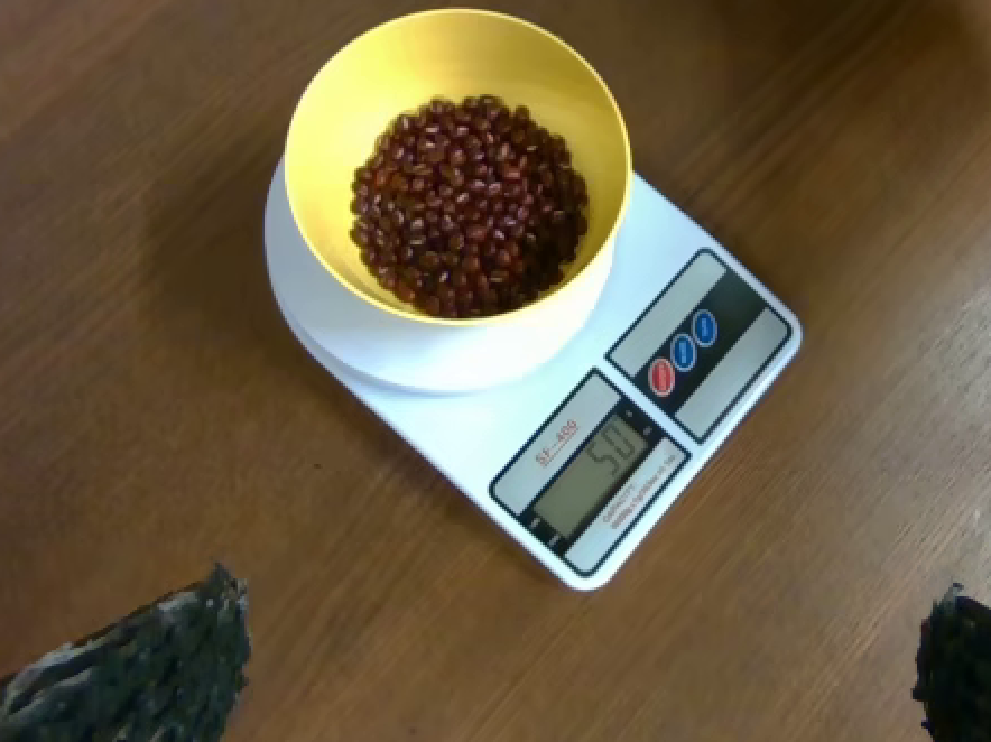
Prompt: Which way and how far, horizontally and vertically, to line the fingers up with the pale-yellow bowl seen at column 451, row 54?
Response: 5.5 cm to the left, 5.9 cm up.

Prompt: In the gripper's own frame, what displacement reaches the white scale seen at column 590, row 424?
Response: 0.2 cm to the left, 8.1 cm down, 19.3 cm forward.

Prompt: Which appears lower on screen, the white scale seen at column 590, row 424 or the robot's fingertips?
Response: The robot's fingertips.

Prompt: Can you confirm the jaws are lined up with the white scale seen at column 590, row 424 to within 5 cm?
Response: No.

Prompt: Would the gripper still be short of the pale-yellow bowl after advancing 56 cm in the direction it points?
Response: No.

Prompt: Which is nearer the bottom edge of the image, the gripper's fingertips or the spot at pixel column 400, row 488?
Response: The gripper's fingertips.

